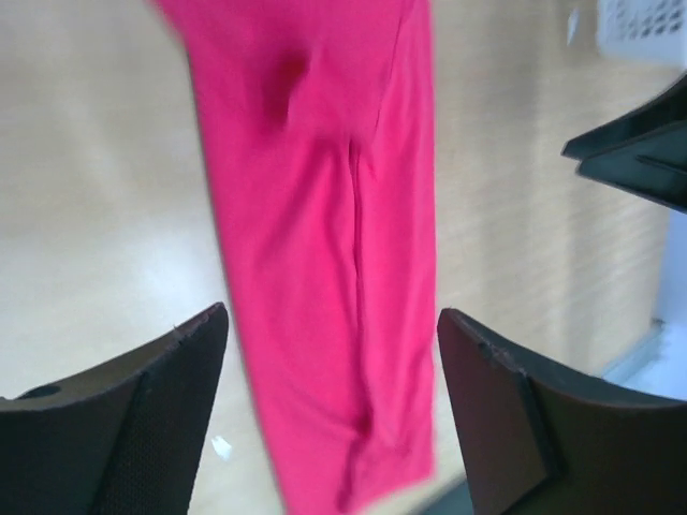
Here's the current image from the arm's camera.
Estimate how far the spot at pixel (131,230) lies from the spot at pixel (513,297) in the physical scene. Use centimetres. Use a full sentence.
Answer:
From the spot at pixel (513,297) to the spot at pixel (131,230) it is 41.9 cm.
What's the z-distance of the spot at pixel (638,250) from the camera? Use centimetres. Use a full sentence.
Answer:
The spot at pixel (638,250) lies at roughly 65.2 cm from the camera.
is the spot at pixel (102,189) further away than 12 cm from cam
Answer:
Yes.
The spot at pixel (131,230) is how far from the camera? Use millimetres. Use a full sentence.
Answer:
The distance between the lens and the spot at pixel (131,230) is 267 mm.
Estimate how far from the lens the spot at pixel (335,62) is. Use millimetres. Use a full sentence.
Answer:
Along the camera's viewing axis, the spot at pixel (335,62) is 289 mm out.
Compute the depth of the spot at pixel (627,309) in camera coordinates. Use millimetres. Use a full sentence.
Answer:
Along the camera's viewing axis, the spot at pixel (627,309) is 681 mm out.
